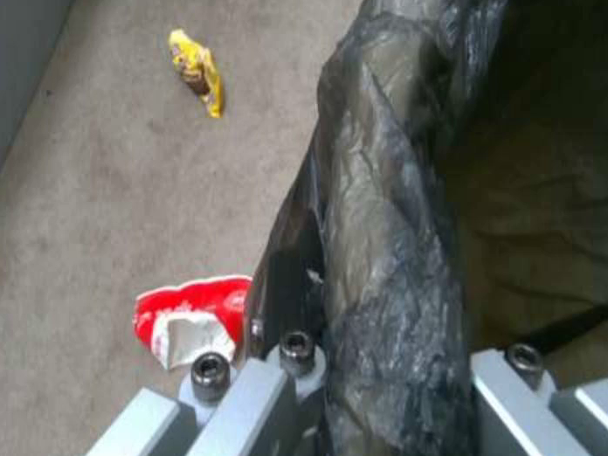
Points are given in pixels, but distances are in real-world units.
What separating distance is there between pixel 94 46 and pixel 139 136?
0.807ft

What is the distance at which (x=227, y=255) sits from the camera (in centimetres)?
59.8

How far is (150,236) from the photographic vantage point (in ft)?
2.013

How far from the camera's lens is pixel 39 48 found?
2.554 ft

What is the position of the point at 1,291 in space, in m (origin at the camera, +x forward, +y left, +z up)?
(0.573, 0.431, -0.068)

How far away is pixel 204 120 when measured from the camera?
0.725 metres

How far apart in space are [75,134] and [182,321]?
40.3cm

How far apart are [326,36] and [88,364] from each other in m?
0.597

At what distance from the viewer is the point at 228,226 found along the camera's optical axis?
24.41 inches

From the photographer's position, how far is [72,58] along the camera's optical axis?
2.692 feet

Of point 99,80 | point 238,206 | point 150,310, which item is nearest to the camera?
point 150,310

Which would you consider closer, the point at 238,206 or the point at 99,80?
the point at 238,206

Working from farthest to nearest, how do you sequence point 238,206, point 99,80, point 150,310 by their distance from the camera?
point 99,80 → point 238,206 → point 150,310

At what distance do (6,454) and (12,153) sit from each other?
0.406 m

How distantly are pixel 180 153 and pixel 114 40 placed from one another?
30.8 centimetres

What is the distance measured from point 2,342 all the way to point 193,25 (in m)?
0.559

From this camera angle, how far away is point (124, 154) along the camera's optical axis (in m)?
0.693

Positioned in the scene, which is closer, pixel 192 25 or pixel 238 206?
pixel 238 206

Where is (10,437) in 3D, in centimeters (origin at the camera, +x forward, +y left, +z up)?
(48.2, 35.4, -18.9)

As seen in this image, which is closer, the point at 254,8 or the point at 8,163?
the point at 8,163

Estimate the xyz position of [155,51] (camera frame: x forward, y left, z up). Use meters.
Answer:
(0.821, 0.293, 0.259)

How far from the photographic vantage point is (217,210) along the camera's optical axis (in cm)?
63.5

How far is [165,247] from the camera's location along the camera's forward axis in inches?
23.84
